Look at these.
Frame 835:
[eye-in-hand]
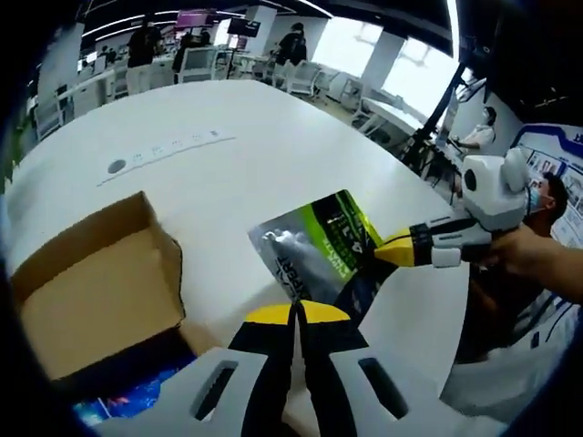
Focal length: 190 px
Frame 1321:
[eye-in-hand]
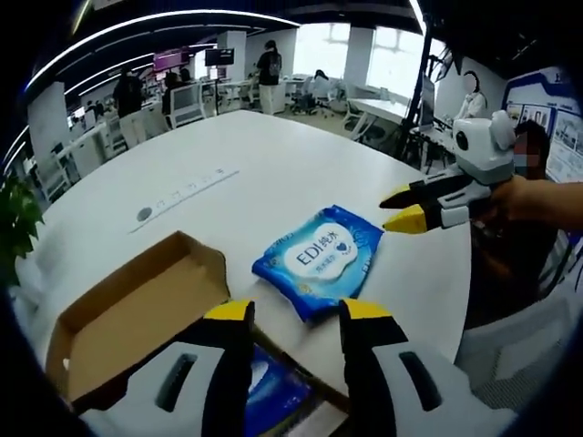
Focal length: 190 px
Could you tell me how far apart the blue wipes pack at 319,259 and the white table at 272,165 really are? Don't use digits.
twelve inches
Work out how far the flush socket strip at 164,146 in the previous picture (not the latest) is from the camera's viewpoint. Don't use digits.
eleven inches
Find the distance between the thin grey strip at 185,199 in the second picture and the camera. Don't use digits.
fourteen inches
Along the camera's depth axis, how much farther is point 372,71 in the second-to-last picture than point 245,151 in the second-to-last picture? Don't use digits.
one hundred twenty-five inches
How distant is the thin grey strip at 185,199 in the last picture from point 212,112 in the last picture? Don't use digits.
one hundred sixty-one inches
